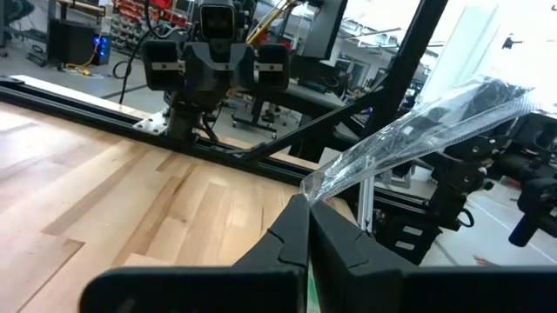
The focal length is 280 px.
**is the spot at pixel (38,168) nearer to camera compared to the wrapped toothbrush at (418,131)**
No.

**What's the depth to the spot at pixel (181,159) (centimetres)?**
51.8cm.

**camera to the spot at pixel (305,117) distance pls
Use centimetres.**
96.5cm.

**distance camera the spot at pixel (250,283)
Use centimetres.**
3.6cm.

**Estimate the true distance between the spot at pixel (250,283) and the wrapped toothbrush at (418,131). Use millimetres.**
87mm.

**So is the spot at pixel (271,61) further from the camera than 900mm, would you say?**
No.

